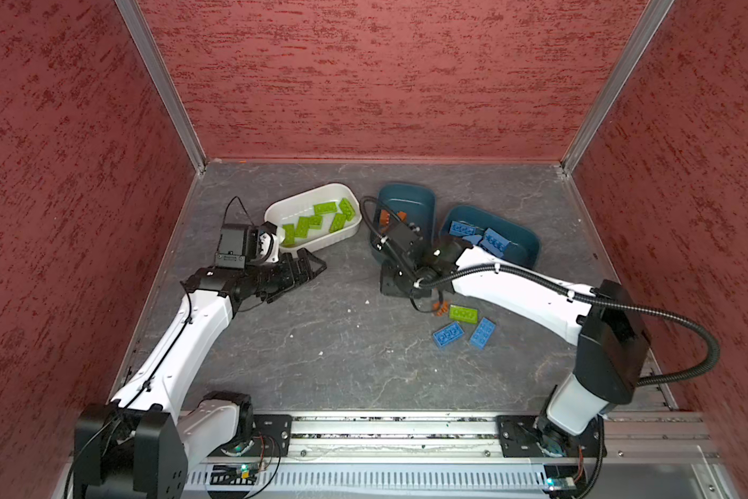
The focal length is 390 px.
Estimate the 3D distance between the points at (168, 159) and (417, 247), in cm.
81.7
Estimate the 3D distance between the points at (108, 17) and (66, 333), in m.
0.661
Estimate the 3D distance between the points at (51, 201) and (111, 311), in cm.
29.1
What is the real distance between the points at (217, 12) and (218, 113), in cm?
31.4
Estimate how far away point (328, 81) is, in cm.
105.3
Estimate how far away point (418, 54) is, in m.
0.990
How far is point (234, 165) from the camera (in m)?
1.243
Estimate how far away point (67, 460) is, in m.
0.723
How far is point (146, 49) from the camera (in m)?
0.966
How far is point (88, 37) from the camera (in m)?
0.782
